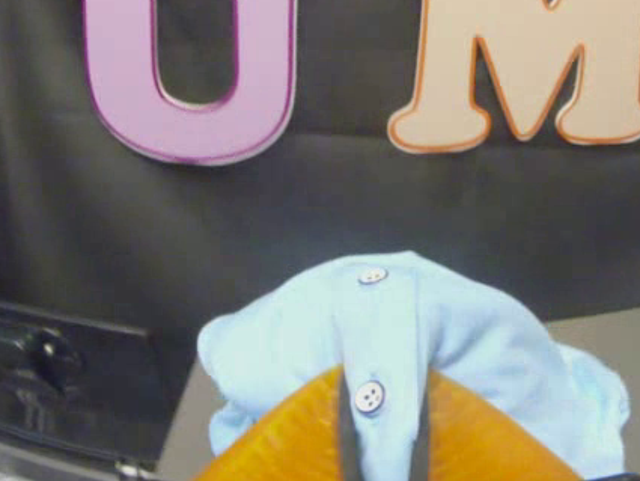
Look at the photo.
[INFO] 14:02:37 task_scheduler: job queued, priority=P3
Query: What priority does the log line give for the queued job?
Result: The log line gives the priority as P3.
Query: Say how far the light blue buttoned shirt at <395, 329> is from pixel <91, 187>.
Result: 0.537 metres
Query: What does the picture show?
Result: It shows a light blue buttoned garment at my orange gripper fingers, in front of a dark backdrop with big purple and peach letters.
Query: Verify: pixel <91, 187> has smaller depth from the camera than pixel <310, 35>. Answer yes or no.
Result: No
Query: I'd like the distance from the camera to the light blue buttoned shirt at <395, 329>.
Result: 0.149 metres
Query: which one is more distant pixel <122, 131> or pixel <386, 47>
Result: Pixel <122, 131>
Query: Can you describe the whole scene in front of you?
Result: A light blue piece of clothing with white buttons is bunched up at the tips of my orange gripper fingers. Behind it is a dark backdrop with a large purple letter U and a peach letter M outlined in orange. At the lower left there is a black object with a shiny round part.
